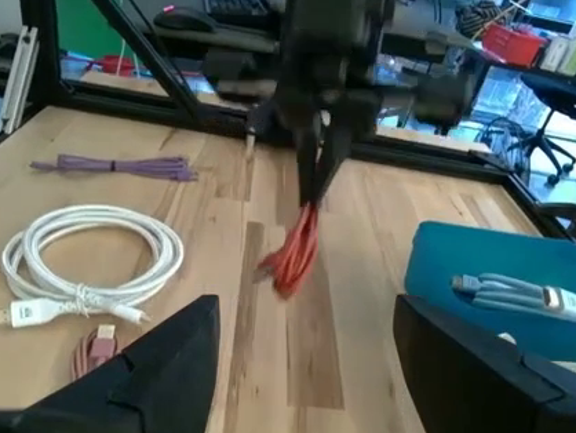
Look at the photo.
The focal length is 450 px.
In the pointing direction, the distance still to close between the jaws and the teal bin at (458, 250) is 32.5cm.
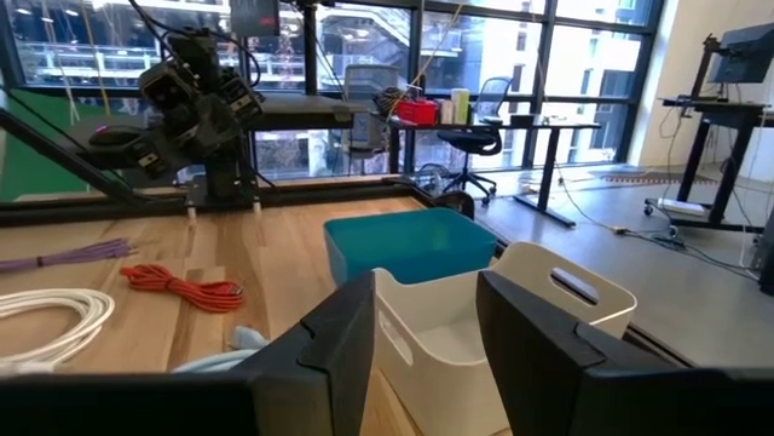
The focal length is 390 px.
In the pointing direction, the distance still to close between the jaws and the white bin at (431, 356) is 9.7cm.
